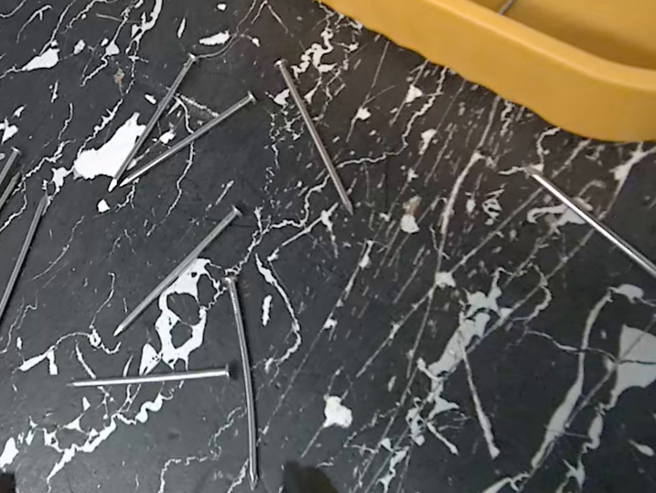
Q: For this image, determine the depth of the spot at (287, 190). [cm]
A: Approximately 27.6 centimetres
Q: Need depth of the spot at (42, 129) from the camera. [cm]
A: Approximately 29.8 centimetres
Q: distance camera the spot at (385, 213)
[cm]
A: Approximately 26.9 centimetres
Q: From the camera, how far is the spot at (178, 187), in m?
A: Approximately 0.281 metres
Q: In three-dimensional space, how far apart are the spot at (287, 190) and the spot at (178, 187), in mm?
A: Approximately 51 millimetres
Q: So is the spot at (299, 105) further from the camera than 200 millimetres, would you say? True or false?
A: True
